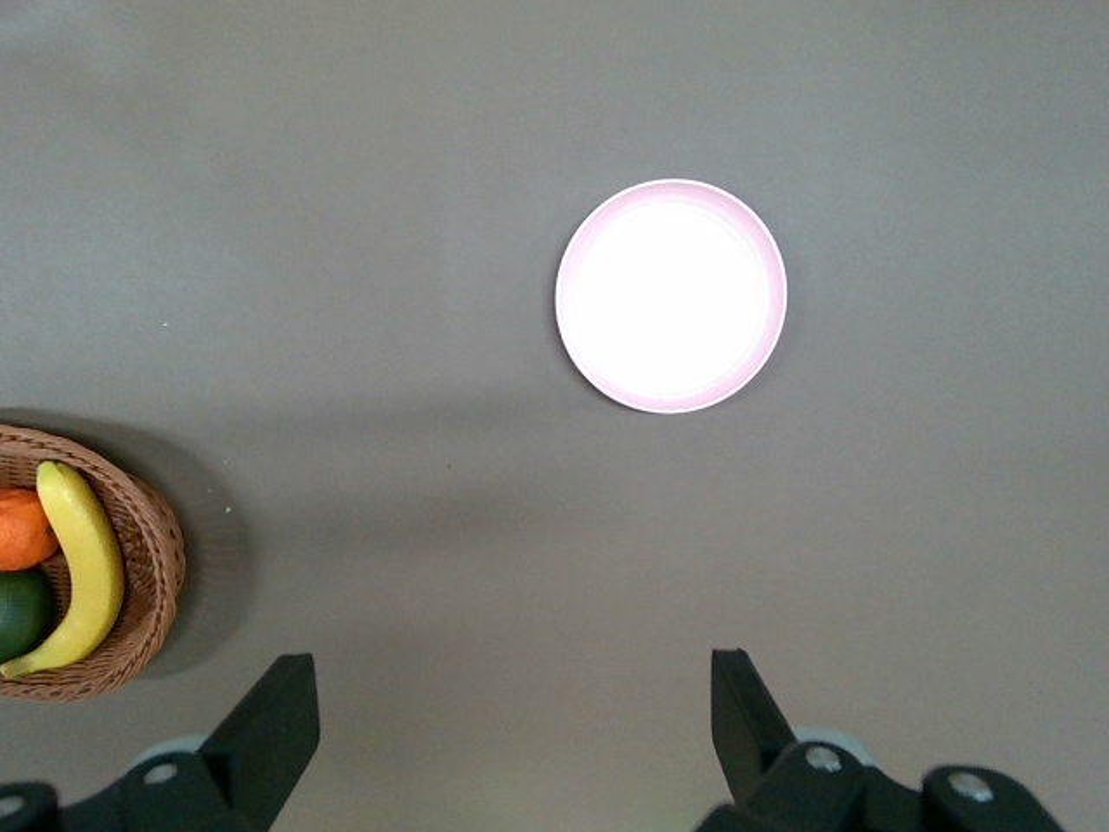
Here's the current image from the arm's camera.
Measured across, the pink plate at column 671, row 273 comes to 20cm.
The scene depth at the long curved yellow banana at column 75, row 512 is 58cm.
From the lens, the orange fruit at column 28, row 541 is about 57cm away.
